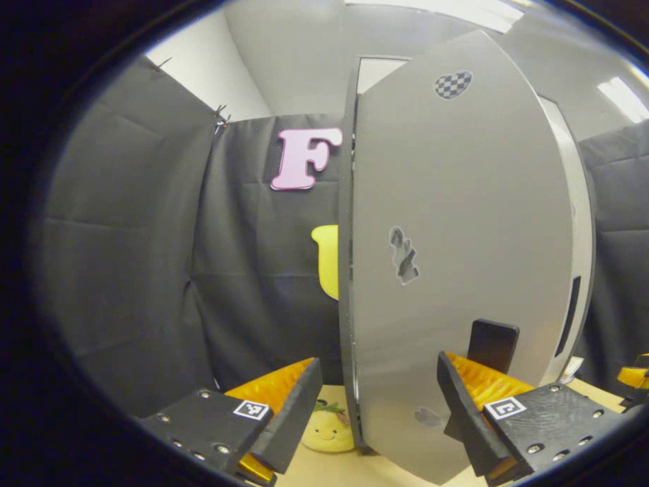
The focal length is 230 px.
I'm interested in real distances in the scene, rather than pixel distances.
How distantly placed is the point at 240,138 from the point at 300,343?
3.632ft

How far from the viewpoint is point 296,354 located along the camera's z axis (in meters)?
0.854

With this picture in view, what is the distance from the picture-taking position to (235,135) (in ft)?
3.223

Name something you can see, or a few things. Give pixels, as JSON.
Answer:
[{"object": "dark handle", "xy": [492, 345]}, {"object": "wooden table", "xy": [381, 477]}, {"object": "yellow plush toy", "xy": [329, 430]}]

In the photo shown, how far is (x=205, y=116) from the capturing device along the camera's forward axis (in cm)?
91.3

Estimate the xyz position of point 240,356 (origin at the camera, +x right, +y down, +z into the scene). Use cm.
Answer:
(-40.8, 55.6, 85.5)

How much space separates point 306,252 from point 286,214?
19.2cm

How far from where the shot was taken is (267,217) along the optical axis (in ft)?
2.987

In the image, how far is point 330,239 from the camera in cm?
85.3

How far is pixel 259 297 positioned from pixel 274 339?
21.2 centimetres

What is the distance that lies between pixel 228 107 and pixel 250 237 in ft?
3.378

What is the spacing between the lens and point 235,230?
2.985 feet

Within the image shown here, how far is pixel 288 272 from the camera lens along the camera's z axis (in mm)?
880

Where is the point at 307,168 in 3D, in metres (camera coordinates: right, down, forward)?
(-0.083, -0.356, 0.912)

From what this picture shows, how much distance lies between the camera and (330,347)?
0.844m
